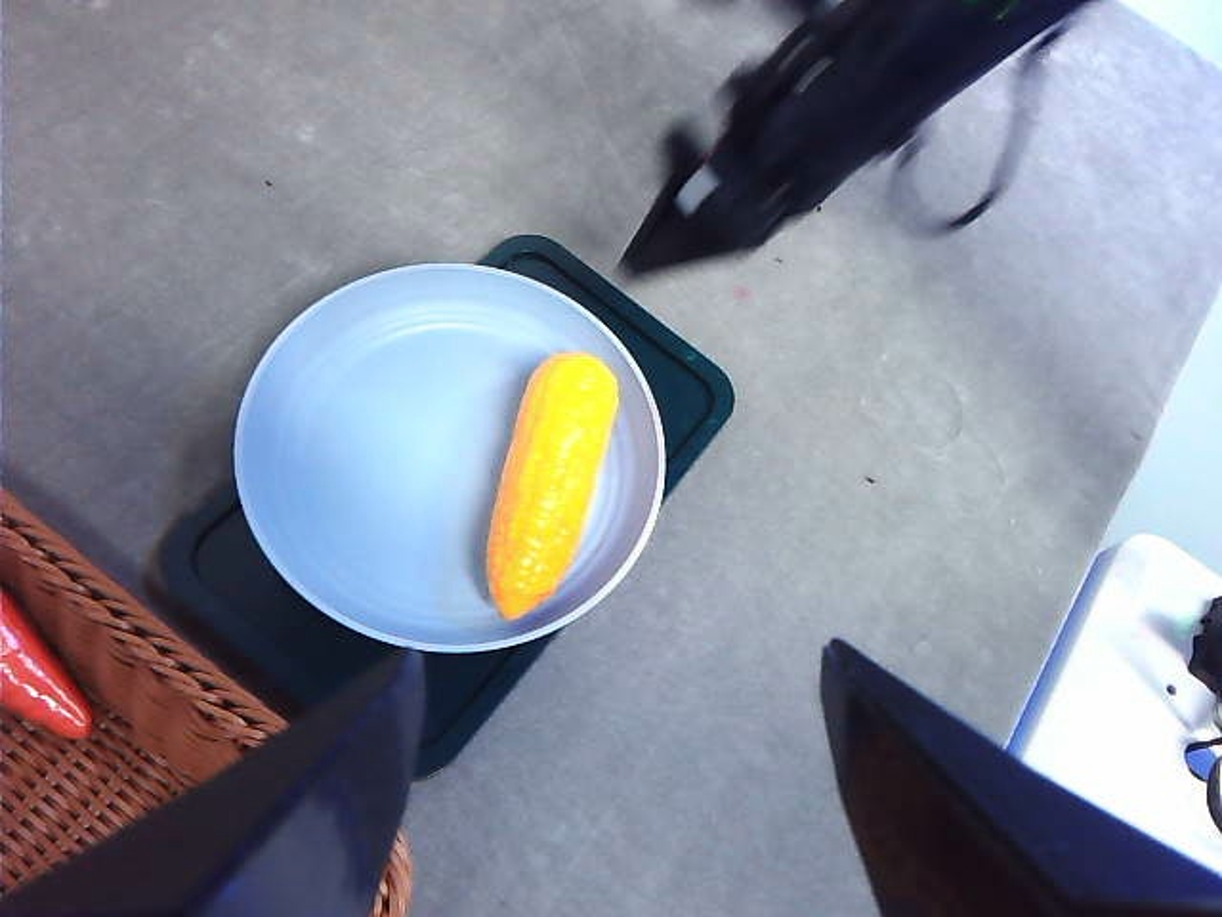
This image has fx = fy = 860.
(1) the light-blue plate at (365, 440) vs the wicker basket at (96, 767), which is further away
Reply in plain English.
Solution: The light-blue plate.
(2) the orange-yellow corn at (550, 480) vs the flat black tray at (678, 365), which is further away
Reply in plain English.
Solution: The flat black tray.
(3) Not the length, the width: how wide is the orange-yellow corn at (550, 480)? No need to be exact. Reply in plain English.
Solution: About 47 millimeters across.
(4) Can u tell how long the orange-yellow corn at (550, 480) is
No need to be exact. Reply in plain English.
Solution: That's around 141 millimeters.
